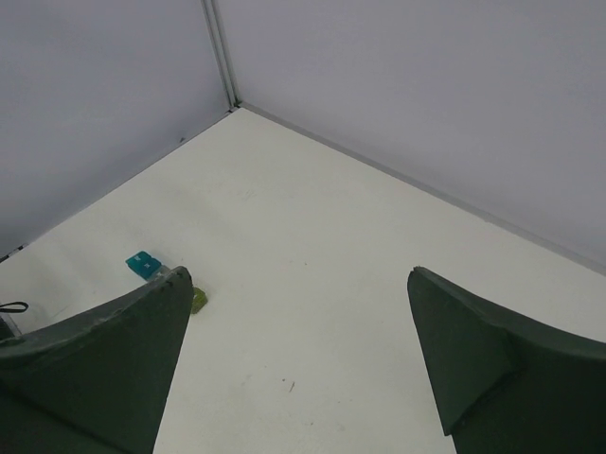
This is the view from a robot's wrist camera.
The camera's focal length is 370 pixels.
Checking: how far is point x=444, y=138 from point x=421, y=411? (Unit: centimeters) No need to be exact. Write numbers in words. Forty-eight centimetres.
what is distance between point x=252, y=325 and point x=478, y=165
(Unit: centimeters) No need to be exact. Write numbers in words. Fifty centimetres.
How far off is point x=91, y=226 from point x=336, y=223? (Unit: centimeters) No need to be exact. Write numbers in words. Fifty-two centimetres.
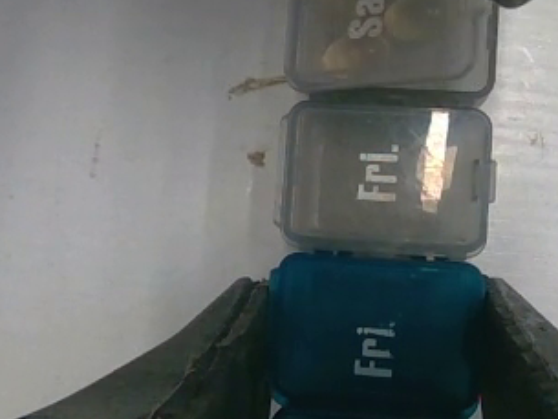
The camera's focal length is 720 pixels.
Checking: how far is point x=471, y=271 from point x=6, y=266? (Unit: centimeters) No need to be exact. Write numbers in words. Ten centimetres.
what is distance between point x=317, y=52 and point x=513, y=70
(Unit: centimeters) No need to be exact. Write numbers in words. Four centimetres.
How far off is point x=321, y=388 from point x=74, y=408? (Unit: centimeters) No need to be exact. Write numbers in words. Five centimetres.
